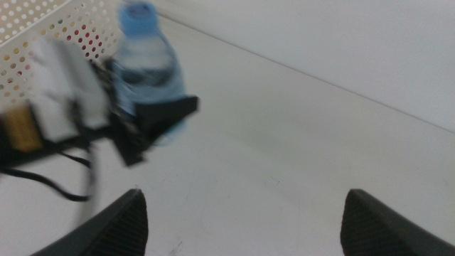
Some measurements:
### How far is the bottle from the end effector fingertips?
8.0 inches

